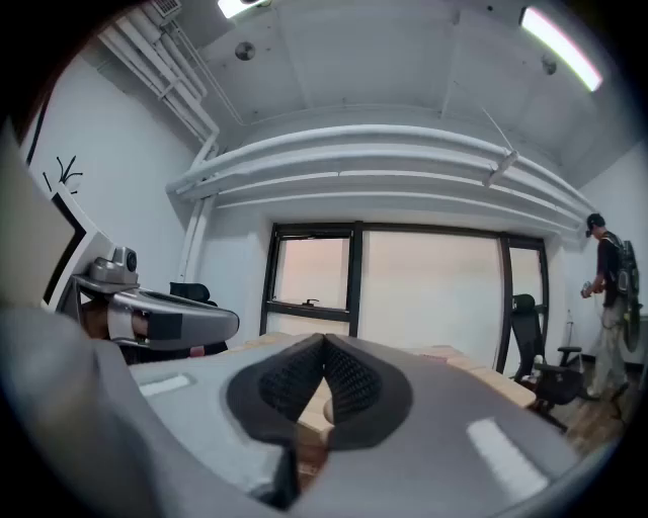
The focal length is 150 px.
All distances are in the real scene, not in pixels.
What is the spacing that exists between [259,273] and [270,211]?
0.632 metres

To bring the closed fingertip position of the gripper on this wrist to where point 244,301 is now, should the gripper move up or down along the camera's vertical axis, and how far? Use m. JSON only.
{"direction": "down", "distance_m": 0.350}

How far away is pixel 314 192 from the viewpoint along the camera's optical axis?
137.4cm

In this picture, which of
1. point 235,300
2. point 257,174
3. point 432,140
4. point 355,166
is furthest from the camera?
point 235,300

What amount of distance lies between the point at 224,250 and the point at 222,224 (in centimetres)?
34.2

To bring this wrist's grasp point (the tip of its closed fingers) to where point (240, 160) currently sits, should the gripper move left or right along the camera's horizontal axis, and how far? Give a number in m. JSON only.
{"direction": "left", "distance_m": 0.642}

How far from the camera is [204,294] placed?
3.445 feet

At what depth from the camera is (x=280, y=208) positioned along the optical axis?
141.2cm

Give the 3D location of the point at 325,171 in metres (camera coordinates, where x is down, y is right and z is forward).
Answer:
(-0.673, 0.004, 1.088)

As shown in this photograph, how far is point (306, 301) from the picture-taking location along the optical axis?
152.6cm

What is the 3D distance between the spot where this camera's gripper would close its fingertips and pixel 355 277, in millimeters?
1289

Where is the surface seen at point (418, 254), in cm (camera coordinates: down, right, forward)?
(-4.0, 92.4, 137.3)

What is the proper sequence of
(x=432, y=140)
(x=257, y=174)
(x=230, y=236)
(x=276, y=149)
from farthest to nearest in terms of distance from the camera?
(x=230, y=236), (x=257, y=174), (x=276, y=149), (x=432, y=140)

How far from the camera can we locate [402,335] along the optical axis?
1256 millimetres

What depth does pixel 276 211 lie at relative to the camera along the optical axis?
1.435m

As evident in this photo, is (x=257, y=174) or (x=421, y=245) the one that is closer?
(x=257, y=174)

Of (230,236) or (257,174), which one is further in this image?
(230,236)

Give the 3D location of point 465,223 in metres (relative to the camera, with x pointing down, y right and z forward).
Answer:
(-0.349, 1.378, 1.173)

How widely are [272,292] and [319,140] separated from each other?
1.438 m

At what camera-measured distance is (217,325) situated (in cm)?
10.4

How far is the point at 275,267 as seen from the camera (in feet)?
5.312

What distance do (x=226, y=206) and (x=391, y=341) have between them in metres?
2.292

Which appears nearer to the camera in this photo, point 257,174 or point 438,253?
point 257,174

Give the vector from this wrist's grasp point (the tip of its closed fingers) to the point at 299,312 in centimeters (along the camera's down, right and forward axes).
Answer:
(48.0, -24.8, 135.3)

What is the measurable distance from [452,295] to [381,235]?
3.092 ft

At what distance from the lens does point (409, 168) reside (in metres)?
0.944

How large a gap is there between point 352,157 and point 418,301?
1360 millimetres
